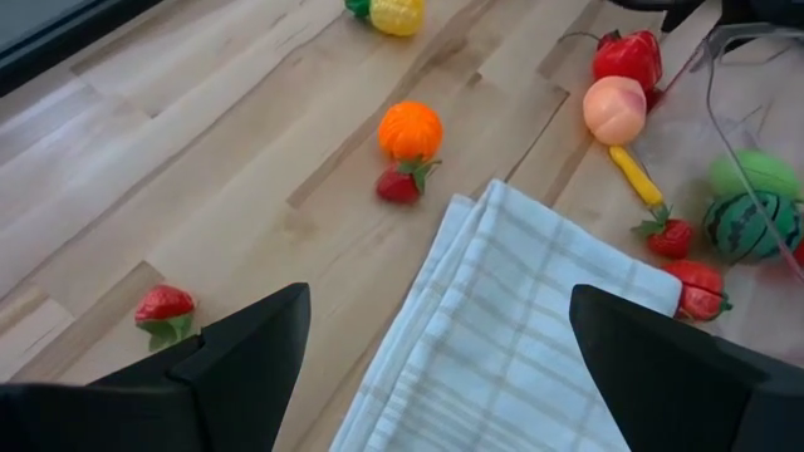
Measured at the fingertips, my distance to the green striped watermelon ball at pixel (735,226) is 33.7 centimetres.
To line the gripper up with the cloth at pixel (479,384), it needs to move 3.7 centimetres right.
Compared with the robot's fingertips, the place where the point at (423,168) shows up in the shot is higher.
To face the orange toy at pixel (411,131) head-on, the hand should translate 0.6 centimetres left and 2.0 centimetres up.
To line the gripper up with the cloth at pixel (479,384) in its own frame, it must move 12.8 centimetres down.
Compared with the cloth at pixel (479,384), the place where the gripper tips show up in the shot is higher.
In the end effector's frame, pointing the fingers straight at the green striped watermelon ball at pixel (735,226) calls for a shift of 25.6 centimetres right and 5.3 centimetres down.
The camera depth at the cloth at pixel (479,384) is 26.2 centimetres.
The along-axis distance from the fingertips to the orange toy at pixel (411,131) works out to 23.1 centimetres.
